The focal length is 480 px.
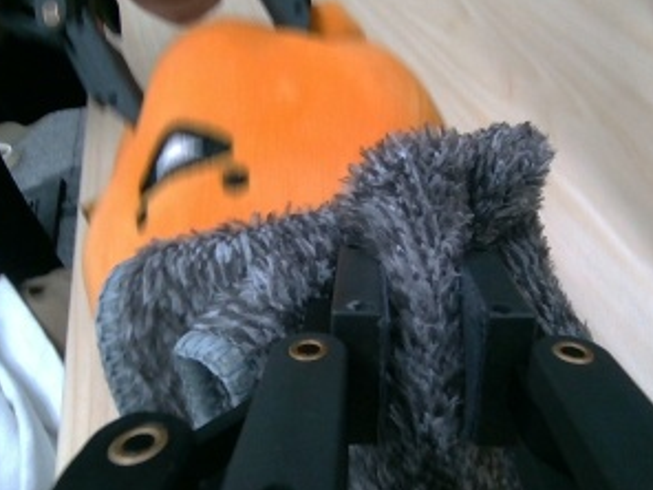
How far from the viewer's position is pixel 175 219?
0.353 ft

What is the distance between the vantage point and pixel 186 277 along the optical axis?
9.3 centimetres

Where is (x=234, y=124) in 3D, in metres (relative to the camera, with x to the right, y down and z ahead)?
(-0.023, -0.030, 0.123)

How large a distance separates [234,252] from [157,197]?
1.31 inches

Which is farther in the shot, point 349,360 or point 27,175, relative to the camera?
point 27,175

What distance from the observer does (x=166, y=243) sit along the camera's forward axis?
98mm

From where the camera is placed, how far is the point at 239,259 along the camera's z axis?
0.300 ft

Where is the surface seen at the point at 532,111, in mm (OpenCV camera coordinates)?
(105, -68, 235)

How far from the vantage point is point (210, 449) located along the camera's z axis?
6.5cm

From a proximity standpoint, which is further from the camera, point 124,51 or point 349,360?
point 124,51

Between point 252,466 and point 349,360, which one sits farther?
point 349,360

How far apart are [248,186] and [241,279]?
3.0 centimetres

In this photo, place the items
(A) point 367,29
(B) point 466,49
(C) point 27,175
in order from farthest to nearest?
(C) point 27,175 > (A) point 367,29 > (B) point 466,49

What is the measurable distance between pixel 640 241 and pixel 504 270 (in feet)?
0.440

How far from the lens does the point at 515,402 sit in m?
0.071

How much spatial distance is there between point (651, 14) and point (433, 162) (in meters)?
0.271

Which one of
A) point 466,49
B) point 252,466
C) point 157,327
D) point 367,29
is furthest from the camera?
point 367,29

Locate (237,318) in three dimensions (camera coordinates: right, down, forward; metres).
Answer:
(-0.015, 0.013, 0.084)

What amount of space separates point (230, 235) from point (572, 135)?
0.627 feet

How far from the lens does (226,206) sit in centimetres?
10.9

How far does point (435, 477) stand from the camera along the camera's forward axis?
0.076 meters

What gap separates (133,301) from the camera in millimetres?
94

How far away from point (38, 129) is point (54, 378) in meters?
1.652
